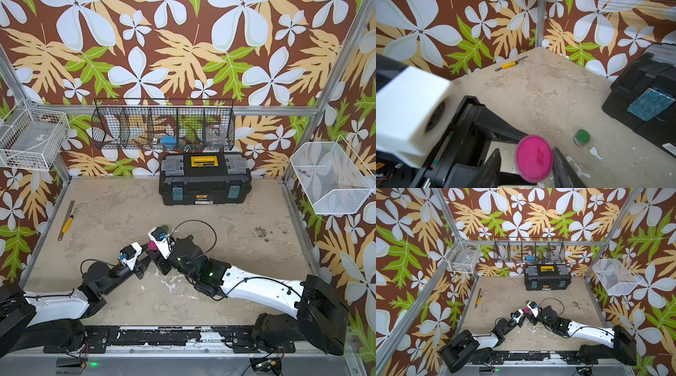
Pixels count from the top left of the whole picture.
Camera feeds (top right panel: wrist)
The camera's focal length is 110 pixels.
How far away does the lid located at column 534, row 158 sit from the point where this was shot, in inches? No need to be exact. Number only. 3
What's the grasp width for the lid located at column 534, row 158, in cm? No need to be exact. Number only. 3
